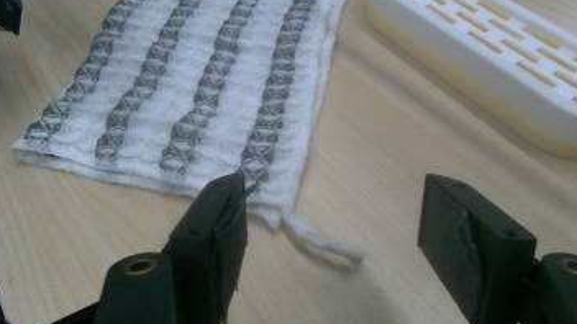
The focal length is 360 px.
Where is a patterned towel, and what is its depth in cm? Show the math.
Position in the image: (187, 105)
Edges: (36, 119), (315, 119)
Span in the image = 315 - 36 = 279 px
True span ≈ 14.0 cm
Distance = focal length · true span / span in the image = 360 · 14.0 / 279 = 18.1 cm
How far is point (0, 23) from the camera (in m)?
0.181
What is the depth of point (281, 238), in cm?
14.6
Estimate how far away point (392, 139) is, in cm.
17.2
